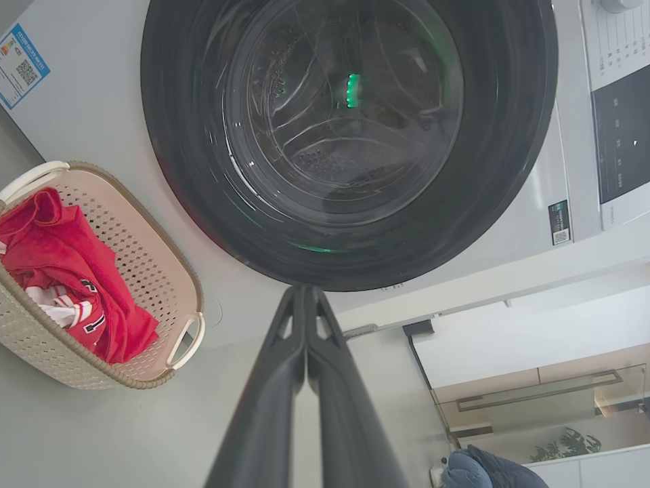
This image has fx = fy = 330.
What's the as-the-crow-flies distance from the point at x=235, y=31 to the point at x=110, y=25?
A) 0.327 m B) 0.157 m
B
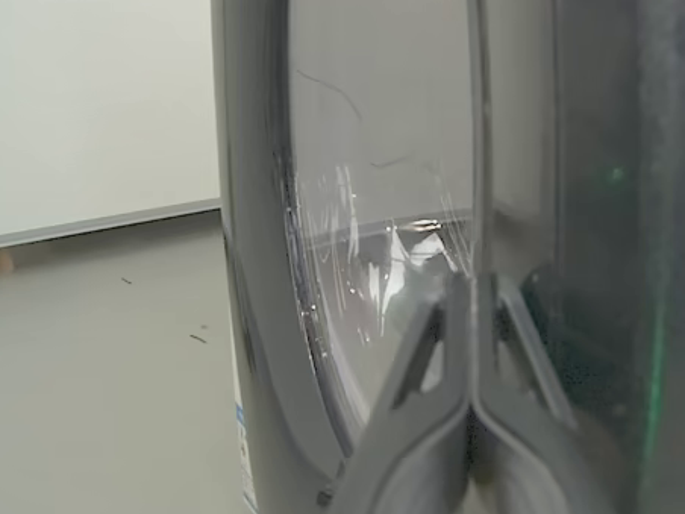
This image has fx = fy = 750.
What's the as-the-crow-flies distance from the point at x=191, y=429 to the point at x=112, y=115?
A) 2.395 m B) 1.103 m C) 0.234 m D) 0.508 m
D
